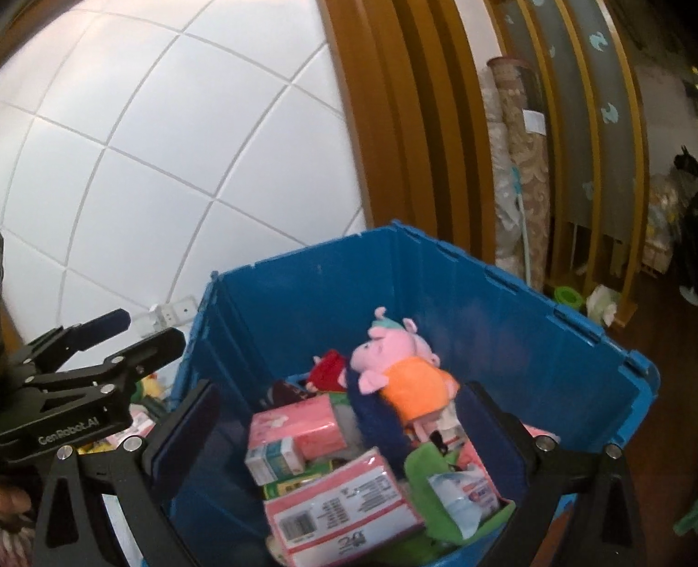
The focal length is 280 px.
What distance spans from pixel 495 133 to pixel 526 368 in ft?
3.048

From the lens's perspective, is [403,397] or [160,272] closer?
[403,397]

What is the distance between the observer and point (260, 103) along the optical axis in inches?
27.83

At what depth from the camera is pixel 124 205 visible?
648 mm

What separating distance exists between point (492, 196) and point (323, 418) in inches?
36.06

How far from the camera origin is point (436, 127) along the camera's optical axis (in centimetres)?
74.6

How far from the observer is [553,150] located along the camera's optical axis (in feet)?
2.964

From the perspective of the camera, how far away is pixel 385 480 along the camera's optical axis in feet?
0.617

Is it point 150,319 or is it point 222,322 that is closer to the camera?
point 222,322

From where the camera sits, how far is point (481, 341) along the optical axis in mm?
371

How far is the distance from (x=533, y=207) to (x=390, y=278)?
0.759 m

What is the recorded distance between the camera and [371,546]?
144 millimetres

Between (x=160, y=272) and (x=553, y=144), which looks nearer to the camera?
(x=160, y=272)

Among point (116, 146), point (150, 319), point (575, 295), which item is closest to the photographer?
point (116, 146)

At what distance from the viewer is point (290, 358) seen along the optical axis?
2.033 feet

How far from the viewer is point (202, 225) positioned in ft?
2.501

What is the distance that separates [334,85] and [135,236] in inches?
30.70

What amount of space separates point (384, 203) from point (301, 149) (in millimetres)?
301

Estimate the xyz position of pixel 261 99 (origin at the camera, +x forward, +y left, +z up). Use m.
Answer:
(0.705, 0.257, 0.560)

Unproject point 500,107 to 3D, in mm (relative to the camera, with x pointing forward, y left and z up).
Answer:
(836, -587, 688)

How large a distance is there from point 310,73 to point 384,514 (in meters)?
1.019

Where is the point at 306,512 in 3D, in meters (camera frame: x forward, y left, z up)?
(0.173, 0.033, -0.183)

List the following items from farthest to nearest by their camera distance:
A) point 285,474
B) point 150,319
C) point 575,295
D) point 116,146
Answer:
point 575,295, point 150,319, point 116,146, point 285,474
